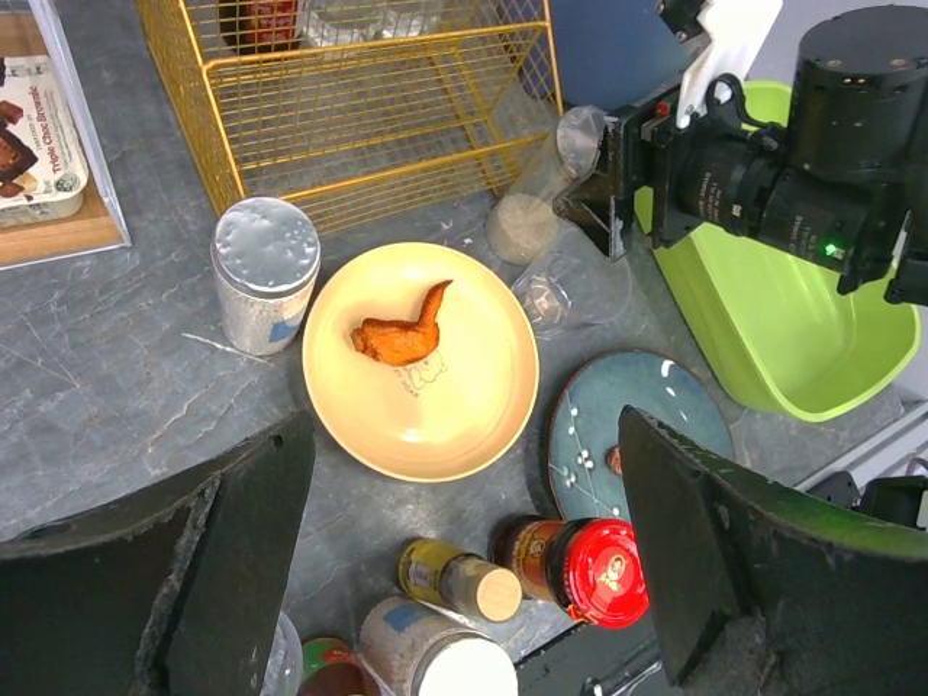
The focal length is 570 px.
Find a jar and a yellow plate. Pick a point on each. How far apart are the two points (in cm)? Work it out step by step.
Jar: pixel (577, 564), depth ≈ 35.2 cm
Yellow plate: pixel (429, 421), depth ≈ 47.3 cm
Offset across the image ≈ 12.5 cm
Depth offset = 47.3 - 35.2 = 12.1 cm
Straight-line distance = √(offset across the image² + depth offset²) = √(12.5² + 12.1²) = 17.4 cm
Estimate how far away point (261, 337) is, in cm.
38.7
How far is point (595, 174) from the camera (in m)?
0.373
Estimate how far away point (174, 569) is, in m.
0.078
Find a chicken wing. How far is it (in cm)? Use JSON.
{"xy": [398, 344], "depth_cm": 45.6}
